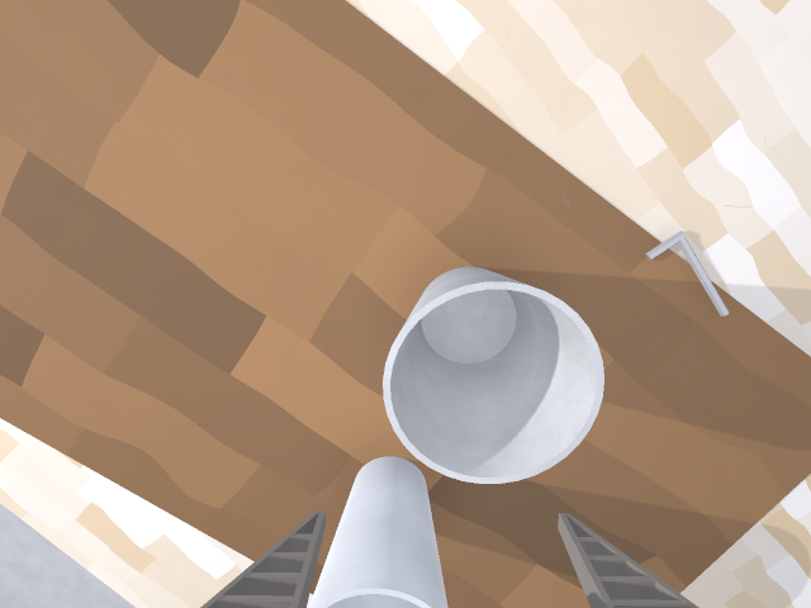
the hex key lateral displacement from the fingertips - right 149 millimeters
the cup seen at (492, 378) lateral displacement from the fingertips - right 37 millimeters
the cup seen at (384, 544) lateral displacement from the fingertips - left 21 millimeters
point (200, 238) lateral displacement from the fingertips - left 128 millimeters
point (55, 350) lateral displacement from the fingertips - left 226 millimeters
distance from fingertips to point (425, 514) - 139 millimeters
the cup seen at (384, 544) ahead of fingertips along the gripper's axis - 75 millimeters
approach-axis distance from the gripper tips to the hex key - 146 millimeters
